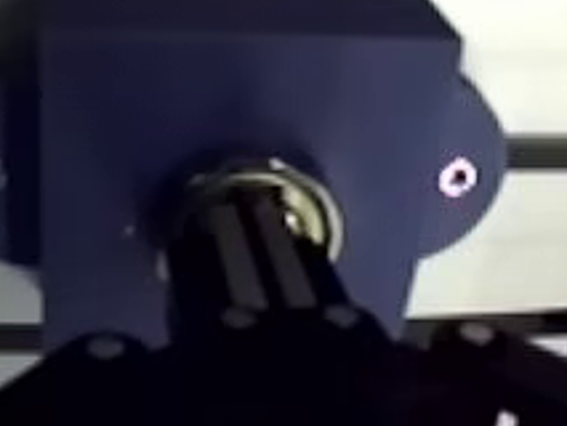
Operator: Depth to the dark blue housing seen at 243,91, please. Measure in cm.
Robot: 17.6
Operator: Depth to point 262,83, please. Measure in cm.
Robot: 17.6
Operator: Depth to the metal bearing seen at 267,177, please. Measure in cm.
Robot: 18.0
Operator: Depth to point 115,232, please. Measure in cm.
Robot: 18.7
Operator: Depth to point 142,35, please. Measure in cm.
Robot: 16.9
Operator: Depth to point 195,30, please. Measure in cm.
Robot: 17.1
